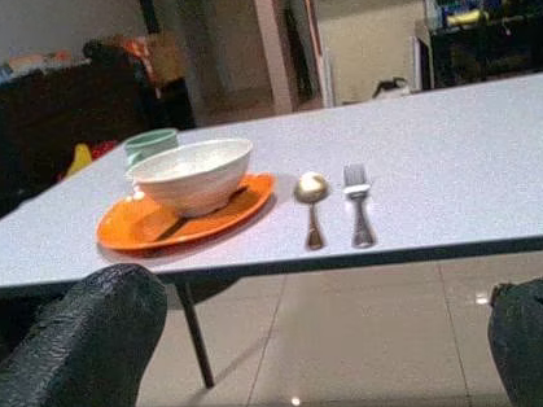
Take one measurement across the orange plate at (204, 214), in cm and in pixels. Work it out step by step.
Physical size ~ 19.6 cm
Edge pixels: (96, 235), (267, 202)
Apparent size = sqrt((267 - 96)**2 + (235 - 202)**2) = 174 px
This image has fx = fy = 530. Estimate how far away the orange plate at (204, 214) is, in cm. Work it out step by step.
Depth = focal length * physical size / apparent size = 530 * 19.6 / 174 = 59.7 cm
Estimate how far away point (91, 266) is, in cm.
55.6
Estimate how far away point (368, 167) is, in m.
0.661
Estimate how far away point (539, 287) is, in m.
0.090
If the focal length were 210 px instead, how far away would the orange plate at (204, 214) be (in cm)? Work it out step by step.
Depth = focal length * physical size / apparent size = 210 * 19.6 / 174 = 23.7 cm
